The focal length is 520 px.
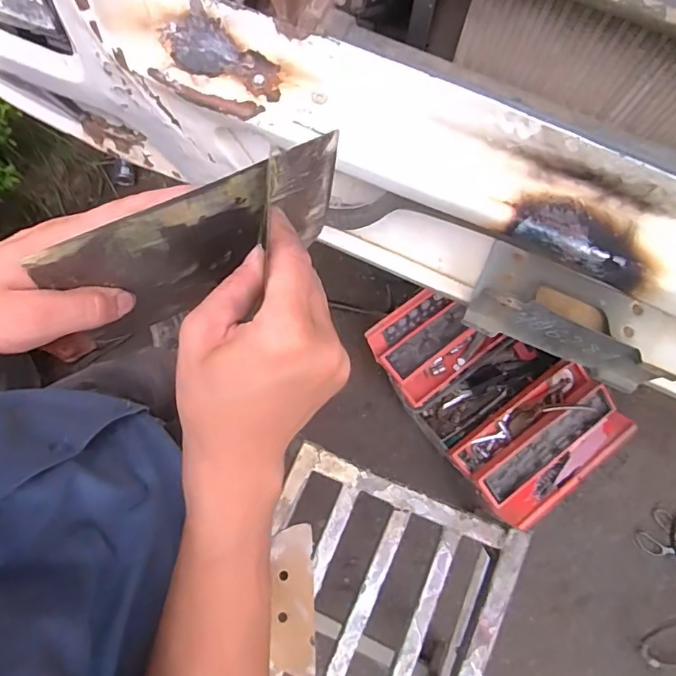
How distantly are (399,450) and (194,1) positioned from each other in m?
1.239

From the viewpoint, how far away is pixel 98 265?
0.285m

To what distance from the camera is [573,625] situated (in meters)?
1.419

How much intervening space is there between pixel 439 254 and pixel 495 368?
766 millimetres

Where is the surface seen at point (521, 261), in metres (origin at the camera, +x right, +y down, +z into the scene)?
(0.302, -0.126, 0.850)

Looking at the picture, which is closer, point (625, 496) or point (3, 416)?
point (3, 416)

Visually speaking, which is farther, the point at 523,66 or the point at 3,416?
the point at 523,66

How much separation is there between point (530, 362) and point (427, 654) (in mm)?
855

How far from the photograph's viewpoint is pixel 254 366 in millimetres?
241

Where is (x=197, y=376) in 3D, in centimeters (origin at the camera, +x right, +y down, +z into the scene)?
(-7.0, 1.9, 25.5)

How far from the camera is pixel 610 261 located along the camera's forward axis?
1.983ft

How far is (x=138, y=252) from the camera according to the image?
11.60 inches

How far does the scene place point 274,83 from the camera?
2.092ft

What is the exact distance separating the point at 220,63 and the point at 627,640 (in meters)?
1.631

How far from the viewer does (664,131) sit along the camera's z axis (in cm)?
61.5

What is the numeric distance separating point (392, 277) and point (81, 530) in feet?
4.618

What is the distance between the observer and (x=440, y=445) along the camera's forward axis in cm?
146.8

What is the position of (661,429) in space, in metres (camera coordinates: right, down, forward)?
(0.943, 0.266, 1.507)

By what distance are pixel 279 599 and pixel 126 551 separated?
24.2cm

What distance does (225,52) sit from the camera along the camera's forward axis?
64.1 centimetres

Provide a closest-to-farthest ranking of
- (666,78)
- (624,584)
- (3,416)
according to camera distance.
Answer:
(3,416) → (666,78) → (624,584)

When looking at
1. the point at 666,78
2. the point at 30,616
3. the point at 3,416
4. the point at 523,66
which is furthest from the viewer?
the point at 523,66

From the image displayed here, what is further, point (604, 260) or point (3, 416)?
point (604, 260)
